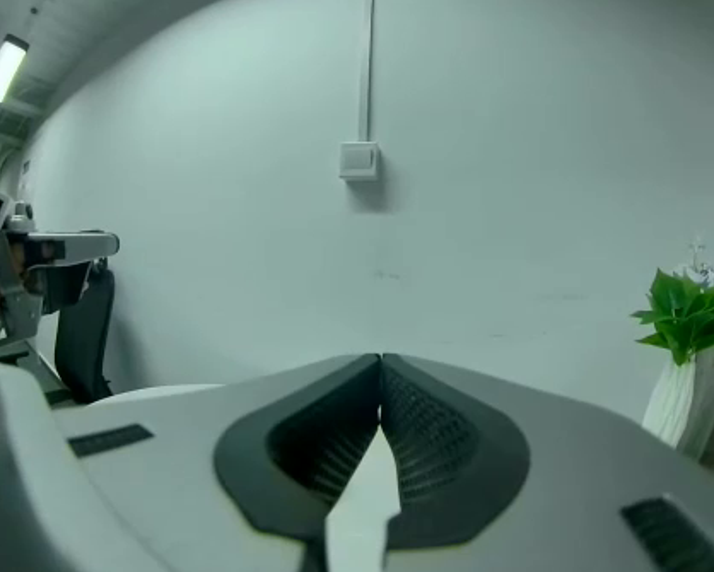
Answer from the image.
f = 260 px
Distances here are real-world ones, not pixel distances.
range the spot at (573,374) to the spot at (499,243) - 38.4 cm
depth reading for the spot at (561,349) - 50.7 cm
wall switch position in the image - (357,161)
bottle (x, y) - not found
